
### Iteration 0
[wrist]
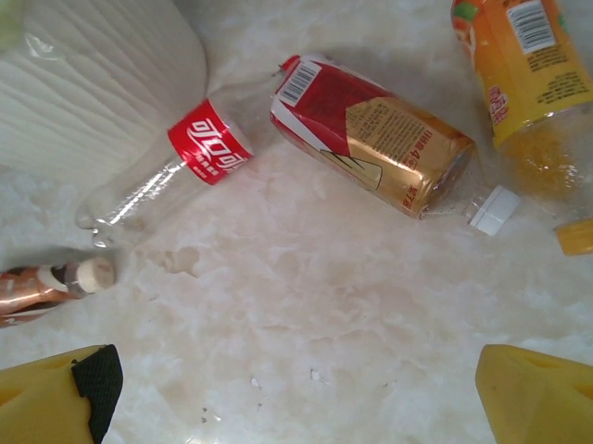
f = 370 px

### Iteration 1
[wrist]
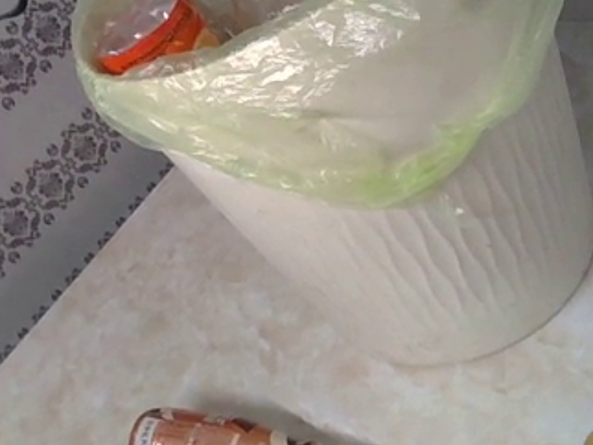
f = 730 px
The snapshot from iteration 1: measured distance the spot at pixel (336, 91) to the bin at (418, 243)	135 mm
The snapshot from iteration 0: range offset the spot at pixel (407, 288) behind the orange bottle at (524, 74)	50 mm
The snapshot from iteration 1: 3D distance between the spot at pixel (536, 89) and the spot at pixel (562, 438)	209 mm
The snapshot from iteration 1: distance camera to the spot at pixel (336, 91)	305 mm
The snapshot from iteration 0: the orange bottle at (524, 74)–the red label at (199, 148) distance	230 mm
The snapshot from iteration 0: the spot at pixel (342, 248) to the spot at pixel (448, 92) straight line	153 mm
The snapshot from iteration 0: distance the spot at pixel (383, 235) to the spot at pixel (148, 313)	227 mm
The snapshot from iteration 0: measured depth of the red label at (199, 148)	292 mm
